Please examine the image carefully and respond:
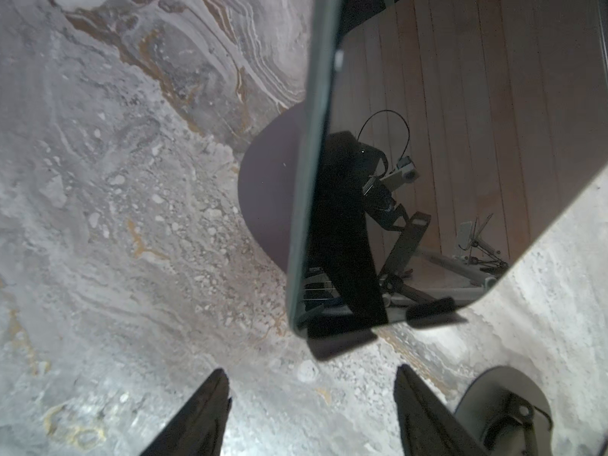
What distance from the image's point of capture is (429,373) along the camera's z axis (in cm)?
13.9

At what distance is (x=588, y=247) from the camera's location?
0.575 ft

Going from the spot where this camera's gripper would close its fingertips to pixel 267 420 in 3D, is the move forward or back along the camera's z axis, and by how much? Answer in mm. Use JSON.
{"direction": "forward", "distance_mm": 25}

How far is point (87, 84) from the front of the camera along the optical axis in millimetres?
106

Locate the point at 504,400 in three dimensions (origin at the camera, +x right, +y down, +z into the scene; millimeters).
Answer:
(122, 98, 149)

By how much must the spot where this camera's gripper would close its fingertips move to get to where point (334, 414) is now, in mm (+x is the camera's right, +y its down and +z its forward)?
(14, 34, 33)

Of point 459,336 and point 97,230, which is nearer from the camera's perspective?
point 97,230

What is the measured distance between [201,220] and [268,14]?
9.7cm

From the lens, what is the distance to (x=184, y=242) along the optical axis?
112 millimetres

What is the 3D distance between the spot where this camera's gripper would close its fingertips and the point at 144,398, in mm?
71

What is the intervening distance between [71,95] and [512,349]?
0.26 m

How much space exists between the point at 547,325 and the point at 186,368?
21.9 cm

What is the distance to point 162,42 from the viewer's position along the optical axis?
0.11 meters

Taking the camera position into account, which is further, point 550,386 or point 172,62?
point 550,386

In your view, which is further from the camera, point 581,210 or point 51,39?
point 581,210

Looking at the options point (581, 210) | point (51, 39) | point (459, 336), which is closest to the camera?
point (51, 39)

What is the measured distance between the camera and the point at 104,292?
10.5cm

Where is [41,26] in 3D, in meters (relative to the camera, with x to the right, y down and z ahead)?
(-0.101, -0.072, 0.104)

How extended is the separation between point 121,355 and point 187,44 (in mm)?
126

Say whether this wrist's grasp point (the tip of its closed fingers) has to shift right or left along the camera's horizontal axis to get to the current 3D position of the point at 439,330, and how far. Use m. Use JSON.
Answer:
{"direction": "right", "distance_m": 0.075}

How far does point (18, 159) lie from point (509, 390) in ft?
0.87

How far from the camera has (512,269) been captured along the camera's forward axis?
15.7 centimetres

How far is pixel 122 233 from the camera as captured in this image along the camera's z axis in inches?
4.21

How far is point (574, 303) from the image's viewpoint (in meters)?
0.17

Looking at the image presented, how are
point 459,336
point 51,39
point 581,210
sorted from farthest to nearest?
point 581,210, point 459,336, point 51,39

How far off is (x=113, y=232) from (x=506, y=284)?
212 mm

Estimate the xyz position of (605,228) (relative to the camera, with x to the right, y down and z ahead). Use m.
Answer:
(0.220, 0.000, 0.180)
